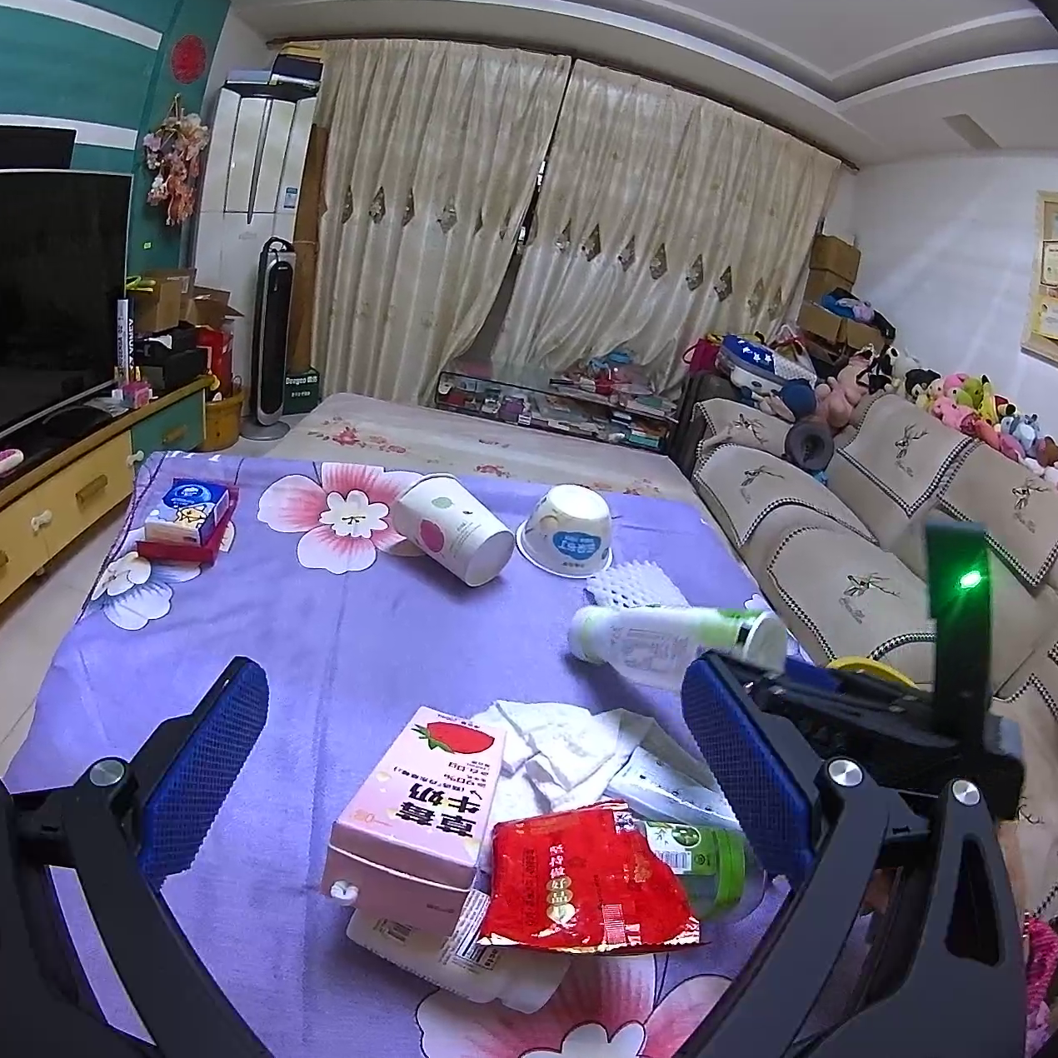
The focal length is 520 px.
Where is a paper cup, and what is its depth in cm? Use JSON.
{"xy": [433, 514], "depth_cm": 39.7}
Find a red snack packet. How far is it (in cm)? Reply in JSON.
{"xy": [577, 879], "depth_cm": 16.4}
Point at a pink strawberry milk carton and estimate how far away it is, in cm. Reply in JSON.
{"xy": [401, 860], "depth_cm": 13.5}
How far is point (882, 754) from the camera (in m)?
0.12
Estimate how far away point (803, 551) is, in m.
1.28
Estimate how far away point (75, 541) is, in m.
1.35
